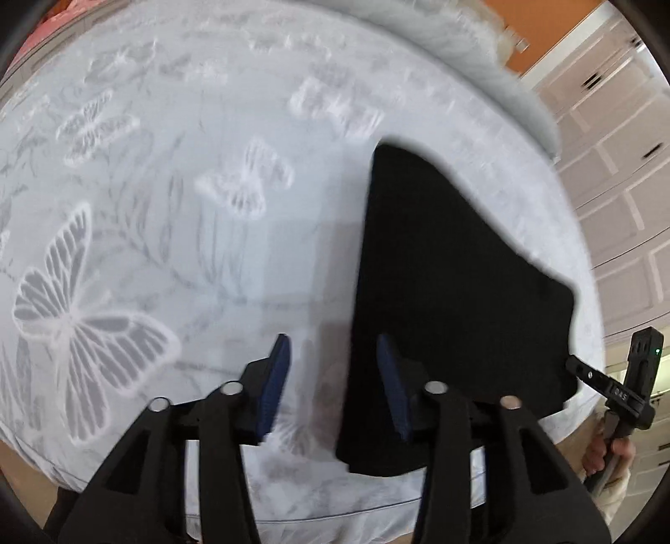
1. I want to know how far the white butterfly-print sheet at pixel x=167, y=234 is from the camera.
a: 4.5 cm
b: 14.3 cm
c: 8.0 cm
b
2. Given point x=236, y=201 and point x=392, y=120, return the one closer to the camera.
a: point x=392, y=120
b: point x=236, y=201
b
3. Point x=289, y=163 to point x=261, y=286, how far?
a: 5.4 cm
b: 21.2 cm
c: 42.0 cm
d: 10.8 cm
d
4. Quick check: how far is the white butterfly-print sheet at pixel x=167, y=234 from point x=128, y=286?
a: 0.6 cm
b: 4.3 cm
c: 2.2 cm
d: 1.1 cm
b
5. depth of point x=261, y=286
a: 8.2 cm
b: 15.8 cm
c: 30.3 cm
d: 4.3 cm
b
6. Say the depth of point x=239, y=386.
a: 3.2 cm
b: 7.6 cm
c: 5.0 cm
b
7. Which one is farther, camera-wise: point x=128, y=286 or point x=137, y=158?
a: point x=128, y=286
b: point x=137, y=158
b
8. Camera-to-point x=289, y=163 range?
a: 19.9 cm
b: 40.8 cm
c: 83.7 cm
a
